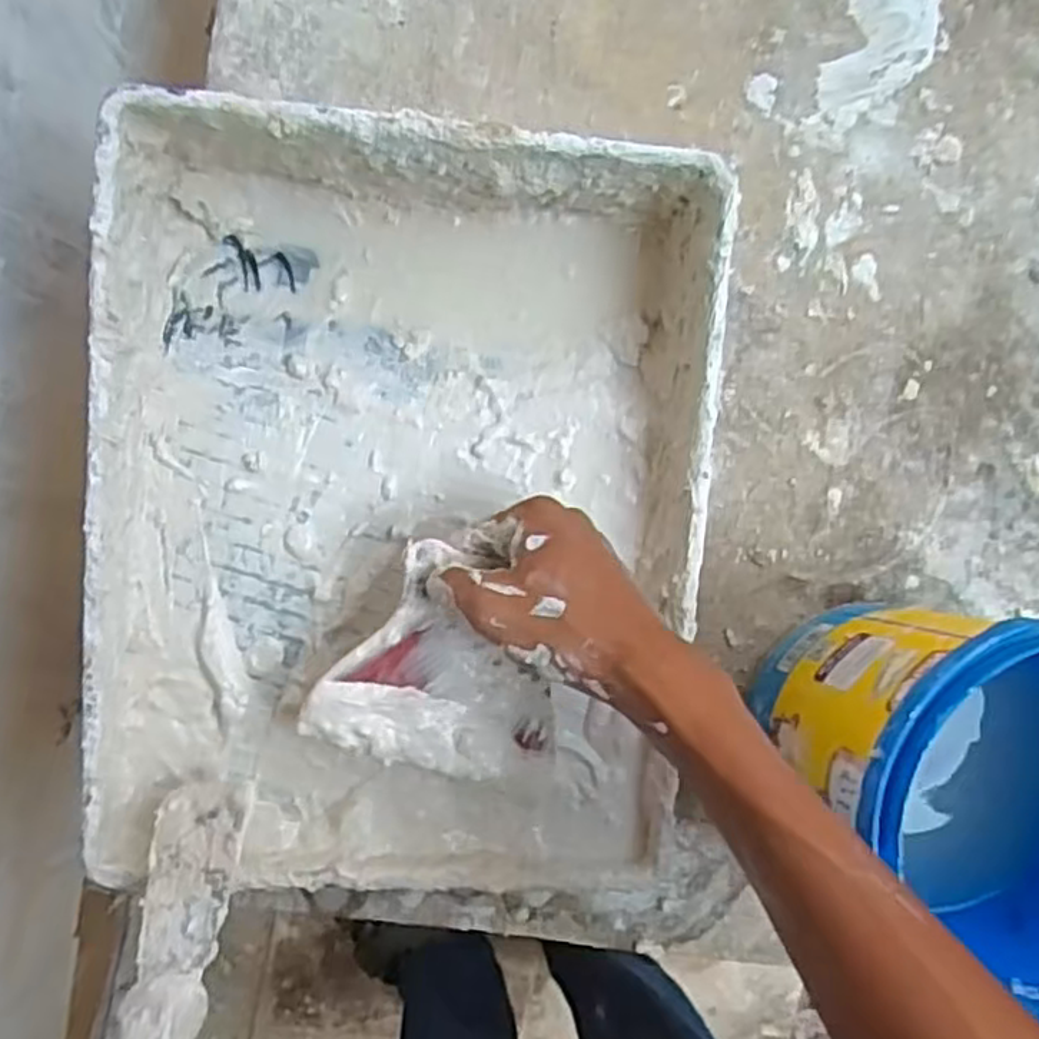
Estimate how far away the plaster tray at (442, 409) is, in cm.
44.3
